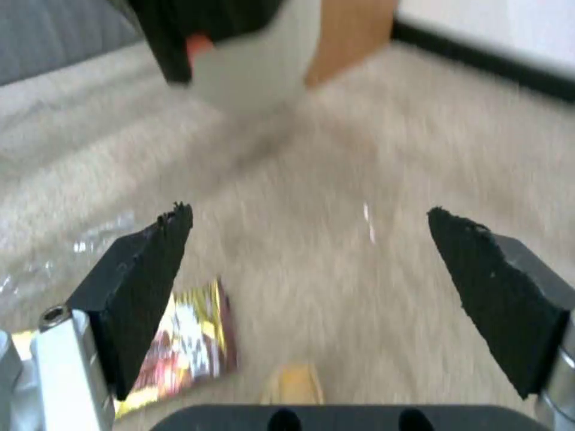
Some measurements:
[INFO] depth to the wrapper at x=180, y=341: 28.3 cm
[INFO] pixel x=103, y=319 z distance from camera: 7.1 cm
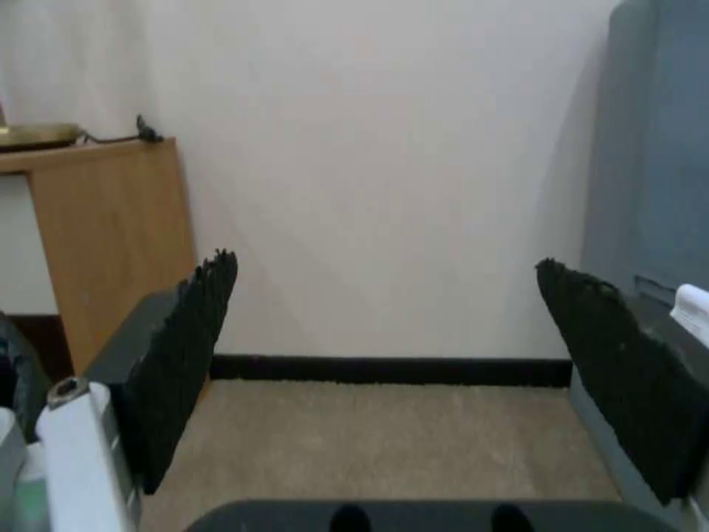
[INFO] depth to pixel x=419, y=60: 68.3 cm
[INFO] the wall at x=383, y=185 z distance from camera: 74.4 cm
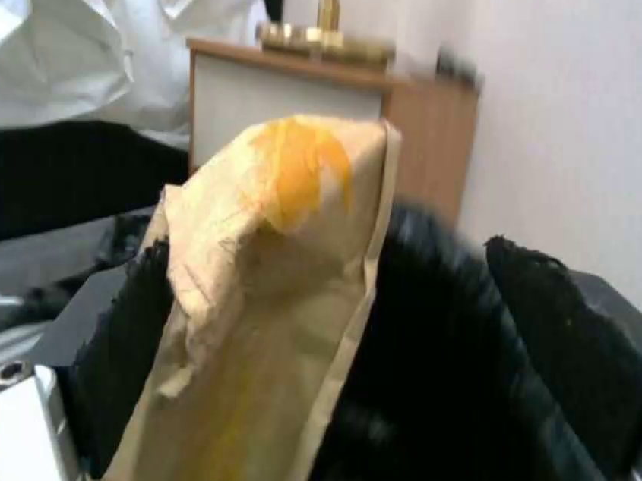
[INFO] depth to the tan paper wad at x=270, y=290: 12.6 cm
[INFO] pixel x=453, y=98 z distance from camera: 56.7 cm
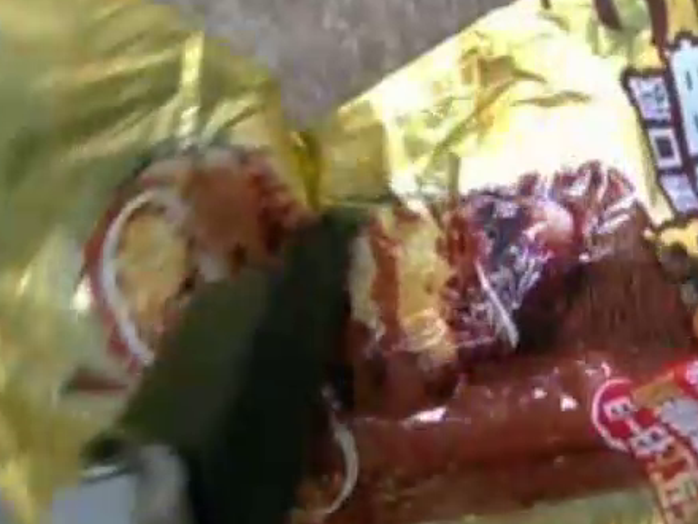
[INFO] depth to pixel x=88, y=173: 11.9 cm
[INFO] pixel x=251, y=286 z distance from camera: 10.4 cm
